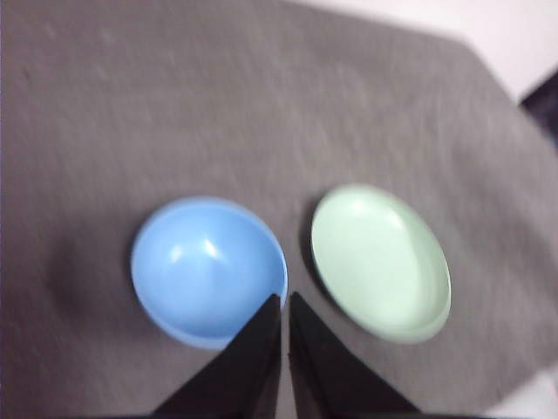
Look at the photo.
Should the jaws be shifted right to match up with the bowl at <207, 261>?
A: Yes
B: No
B
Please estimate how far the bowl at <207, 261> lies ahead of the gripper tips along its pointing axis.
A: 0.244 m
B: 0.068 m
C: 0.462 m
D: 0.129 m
A
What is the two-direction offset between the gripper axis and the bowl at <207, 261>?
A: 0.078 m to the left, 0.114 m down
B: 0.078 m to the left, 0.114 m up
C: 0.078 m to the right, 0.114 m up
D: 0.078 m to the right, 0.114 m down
A
